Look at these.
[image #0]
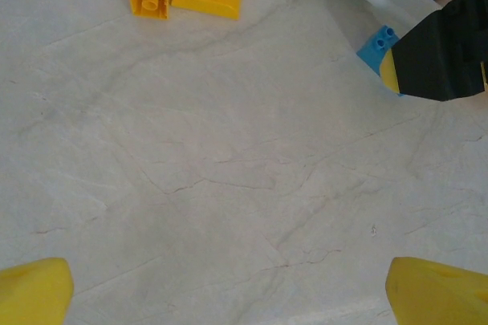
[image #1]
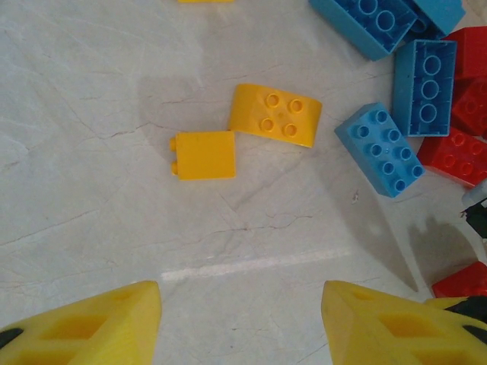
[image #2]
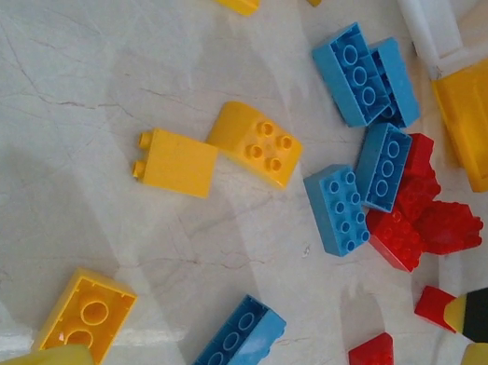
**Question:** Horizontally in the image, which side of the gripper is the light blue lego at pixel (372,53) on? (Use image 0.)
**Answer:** Right.

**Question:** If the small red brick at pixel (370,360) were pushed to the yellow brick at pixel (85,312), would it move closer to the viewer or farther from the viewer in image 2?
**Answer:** Closer.

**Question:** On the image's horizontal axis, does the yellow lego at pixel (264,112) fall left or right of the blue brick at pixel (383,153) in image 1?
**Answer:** Left.

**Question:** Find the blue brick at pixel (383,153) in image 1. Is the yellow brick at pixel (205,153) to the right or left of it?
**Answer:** Left.

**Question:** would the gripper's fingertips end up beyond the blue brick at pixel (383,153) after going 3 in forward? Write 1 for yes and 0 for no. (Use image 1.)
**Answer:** 0

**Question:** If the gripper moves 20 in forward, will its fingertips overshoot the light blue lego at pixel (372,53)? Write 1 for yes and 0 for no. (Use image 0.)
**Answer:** 1

